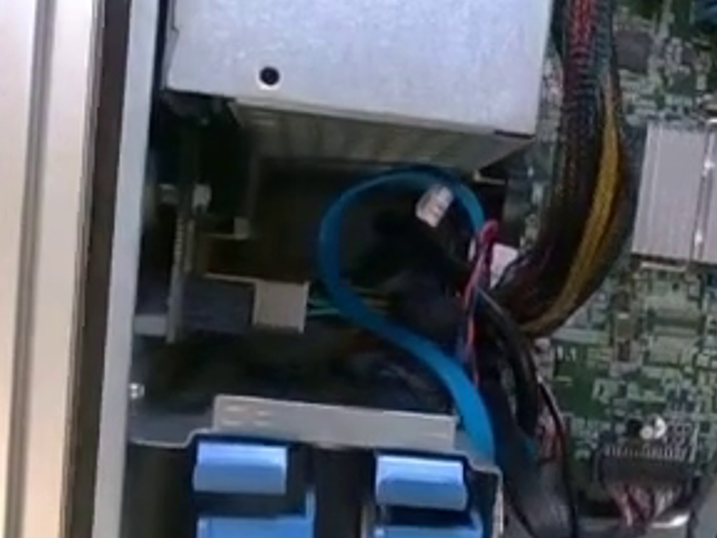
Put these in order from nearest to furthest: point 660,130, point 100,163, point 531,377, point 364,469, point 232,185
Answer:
point 100,163 → point 364,469 → point 232,185 → point 531,377 → point 660,130

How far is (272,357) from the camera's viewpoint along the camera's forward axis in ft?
0.741

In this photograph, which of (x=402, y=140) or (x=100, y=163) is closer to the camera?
(x=100, y=163)

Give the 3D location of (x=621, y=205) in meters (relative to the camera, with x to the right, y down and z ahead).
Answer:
(0.064, -0.015, 0.240)

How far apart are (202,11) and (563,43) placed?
0.107 metres

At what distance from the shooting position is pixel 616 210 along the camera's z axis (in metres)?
0.239

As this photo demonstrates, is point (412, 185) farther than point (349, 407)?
Yes

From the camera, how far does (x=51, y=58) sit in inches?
13.06

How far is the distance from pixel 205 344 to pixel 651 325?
16.6cm

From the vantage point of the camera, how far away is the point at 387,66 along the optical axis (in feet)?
0.551

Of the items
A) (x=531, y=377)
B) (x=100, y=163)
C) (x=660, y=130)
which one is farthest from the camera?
(x=660, y=130)

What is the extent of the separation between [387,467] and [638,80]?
187 mm

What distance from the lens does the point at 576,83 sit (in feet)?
0.777

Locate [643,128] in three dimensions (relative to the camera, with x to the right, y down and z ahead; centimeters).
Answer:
(9.0, -4.4, 31.3)

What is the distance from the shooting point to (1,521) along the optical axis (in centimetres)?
33.0

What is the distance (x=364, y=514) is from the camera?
0.605 ft

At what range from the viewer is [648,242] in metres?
0.308

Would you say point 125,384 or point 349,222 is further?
point 349,222

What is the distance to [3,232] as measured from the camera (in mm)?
330

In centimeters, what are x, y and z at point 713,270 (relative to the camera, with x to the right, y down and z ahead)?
(11.6, 0.0, 31.7)

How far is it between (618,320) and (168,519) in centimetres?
17.4

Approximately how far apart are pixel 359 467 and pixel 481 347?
0.066 meters

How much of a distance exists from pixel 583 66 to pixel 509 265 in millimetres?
53
